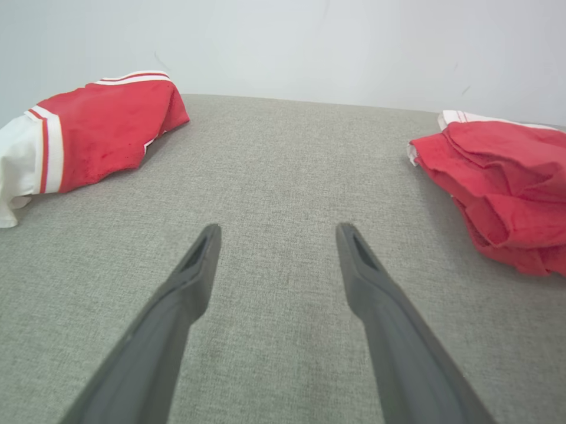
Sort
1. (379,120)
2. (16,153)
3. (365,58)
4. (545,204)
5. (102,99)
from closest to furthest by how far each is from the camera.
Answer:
(545,204), (16,153), (102,99), (379,120), (365,58)

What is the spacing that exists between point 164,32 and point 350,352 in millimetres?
641

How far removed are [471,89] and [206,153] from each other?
537 millimetres

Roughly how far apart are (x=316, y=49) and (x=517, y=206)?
1.623ft

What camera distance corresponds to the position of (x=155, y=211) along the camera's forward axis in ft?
0.74

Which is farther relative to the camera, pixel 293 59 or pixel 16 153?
pixel 293 59

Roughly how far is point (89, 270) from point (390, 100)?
581mm

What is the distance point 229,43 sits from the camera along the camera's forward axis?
554 mm

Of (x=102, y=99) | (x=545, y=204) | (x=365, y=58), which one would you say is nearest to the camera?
(x=545, y=204)

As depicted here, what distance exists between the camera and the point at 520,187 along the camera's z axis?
160 millimetres

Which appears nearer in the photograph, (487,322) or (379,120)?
(487,322)

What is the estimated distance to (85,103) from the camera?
26.8cm

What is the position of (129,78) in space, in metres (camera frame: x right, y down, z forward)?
(-0.167, -0.146, 0.309)

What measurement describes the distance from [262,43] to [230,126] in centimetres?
29.8

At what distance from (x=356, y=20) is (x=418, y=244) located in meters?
0.47

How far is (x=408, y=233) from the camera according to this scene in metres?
0.21

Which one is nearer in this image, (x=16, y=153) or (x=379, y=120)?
(x=16, y=153)

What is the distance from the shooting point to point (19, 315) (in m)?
0.16

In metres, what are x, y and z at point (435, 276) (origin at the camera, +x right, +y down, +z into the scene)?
(0.098, 0.042, 0.184)

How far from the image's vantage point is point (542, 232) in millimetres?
148

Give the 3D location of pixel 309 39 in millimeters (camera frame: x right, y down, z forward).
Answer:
(49, -316, 535)

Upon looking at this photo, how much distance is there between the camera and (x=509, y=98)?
55.0 cm

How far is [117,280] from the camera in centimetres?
18.2
